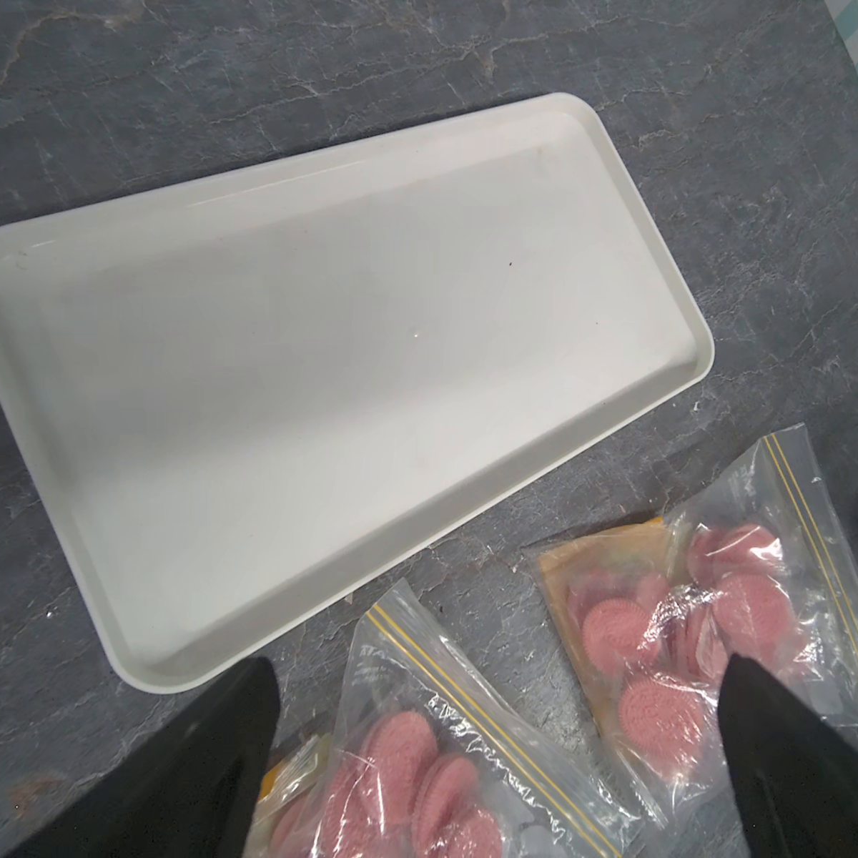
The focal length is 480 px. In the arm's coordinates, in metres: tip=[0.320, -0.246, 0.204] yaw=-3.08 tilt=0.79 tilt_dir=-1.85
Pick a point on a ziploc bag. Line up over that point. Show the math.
Ziploc bag: pixel (445, 781)
Where the gripper would land: (393, 609)
Offset right in the image ≈ 0.032 m
Offset up in the image ≈ -0.077 m
Image right, in the arm's axes = (cos(yaw), sin(yaw)) = (cos(-3.08), sin(-3.08)) = (-0.998, -0.062)
Image up, in the arm's axes = (-sin(yaw), cos(yaw)) = (0.062, -0.998)
Move = offset right × image right + offset up × image up = 0.032 × (-0.998, -0.062) + (-0.077) × (0.062, -0.998) = (-0.037, 0.075) m
New position = tip + move = (0.320, -0.246) + (-0.037, 0.075) = (0.283, -0.171) m
Length of the move = √((-0.037)² + 0.075²) = 0.084 m
Lined up already (within 0.02 m)? 0.084 ≥ 0.02, so no
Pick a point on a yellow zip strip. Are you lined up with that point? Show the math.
Yellow zip strip: pixel (379, 609)
Where the gripper would land: (393, 609)
Offset right in the image ≈ -0.006 m
Offset up in the image ≈ 0.000 m
Image right, in the arm's axes = (cos(yaw), sin(yaw)) = (cos(-3.08), sin(-3.08)) = (-0.998, -0.062)
Image up, in the arm's axes = (-sin(yaw), cos(yaw)) = (0.062, -0.998)
Move = offset right × image right + offset up × image up = -0.006 × (-0.998, -0.062) + 0.000 × (0.062, -0.998) = (0.006, 0.000) m
New position = tip + move = (0.320, -0.246) + (0.006, 0.000) = (0.326, -0.246) m
Length of the move = √(0.006² + 0.000²) = 0.006 m
Lined up (within 0.02 m)? 0.006 < 0.02, so yes
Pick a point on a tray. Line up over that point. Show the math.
Tray: pixel (297, 352)
Where the gripper would land: (393, 609)
Offset right in the image ≈ -0.057 m
Offset up in the image ≈ 0.130 m
Image right, in the arm's axes = (cos(yaw), sin(yaw)) = (cos(-3.08), sin(-3.08)) = (-0.998, -0.062)
Image up, in the arm's axes = (-sin(yaw), cos(yaw)) = (0.062, -0.998)
Move = offset right × image right + offset up × image up = -0.057 × (-0.998, -0.062) + 0.130 × (0.062, -0.998) = (0.065, -0.126) m
New position = tip + move = (0.320, -0.246) + (0.065, -0.126) = (0.385, -0.372) m
Length of the move = √(0.065² + (-0.126)²) = 0.142 m
Lined up already (within 0.02 m)? 0.142 ≥ 0.02, so no
